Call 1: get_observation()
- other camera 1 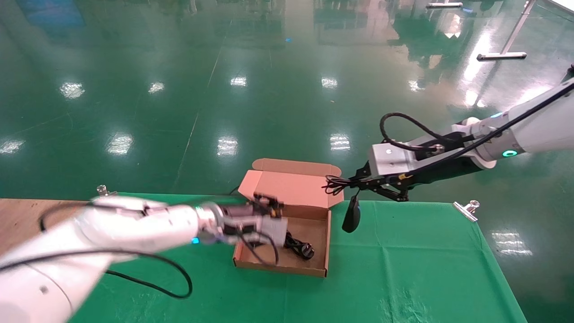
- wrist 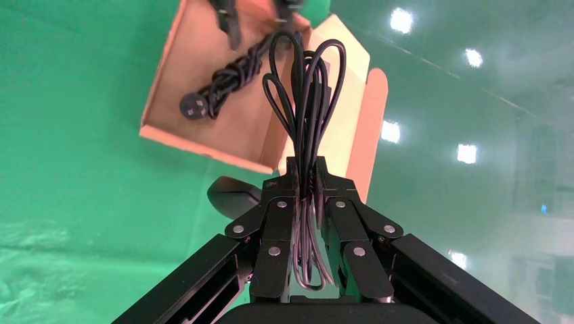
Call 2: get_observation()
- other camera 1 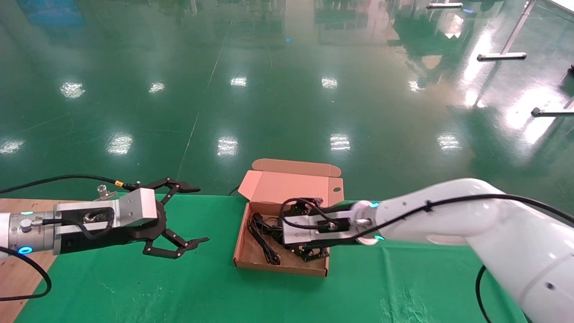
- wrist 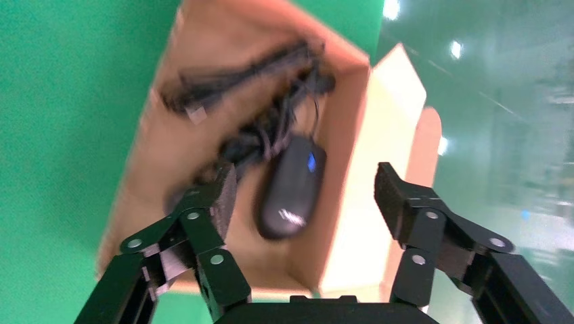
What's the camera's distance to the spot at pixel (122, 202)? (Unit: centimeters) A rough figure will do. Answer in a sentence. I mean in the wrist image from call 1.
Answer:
I'd estimate 36 cm.
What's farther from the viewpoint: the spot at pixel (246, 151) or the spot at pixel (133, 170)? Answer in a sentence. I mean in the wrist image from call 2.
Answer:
I'd go with the spot at pixel (246, 151).
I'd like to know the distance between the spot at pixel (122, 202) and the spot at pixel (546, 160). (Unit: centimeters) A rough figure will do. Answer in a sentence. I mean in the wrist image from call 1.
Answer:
That's roughly 121 cm.
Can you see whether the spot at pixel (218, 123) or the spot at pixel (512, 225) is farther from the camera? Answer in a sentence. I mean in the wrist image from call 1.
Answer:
That would be the spot at pixel (512, 225).
